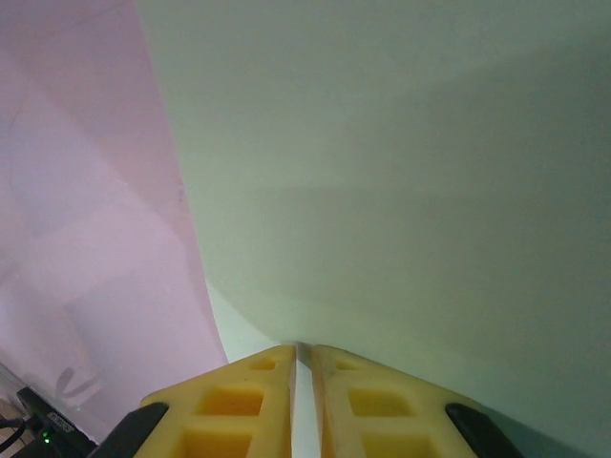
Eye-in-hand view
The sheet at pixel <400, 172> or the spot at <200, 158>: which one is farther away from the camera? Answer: spot at <200, 158>
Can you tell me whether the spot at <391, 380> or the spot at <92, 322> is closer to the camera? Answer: spot at <391, 380>
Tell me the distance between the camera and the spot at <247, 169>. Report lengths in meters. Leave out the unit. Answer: 0.079
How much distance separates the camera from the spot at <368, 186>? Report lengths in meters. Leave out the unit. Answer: 0.065
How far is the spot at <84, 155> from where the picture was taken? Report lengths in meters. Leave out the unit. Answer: 0.117
